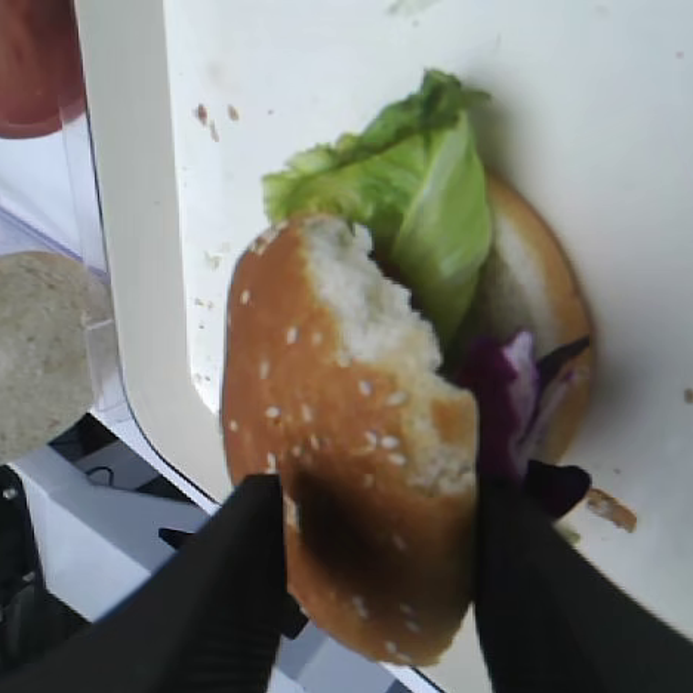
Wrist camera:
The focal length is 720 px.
* **the long cream-white metal-rimmed tray seen at (677,139) depth from viewpoint:** 13 cm
* **planar gripper move to the long cream-white metal-rimmed tray seen at (677,139):** right by 5 cm, then up by 6 cm
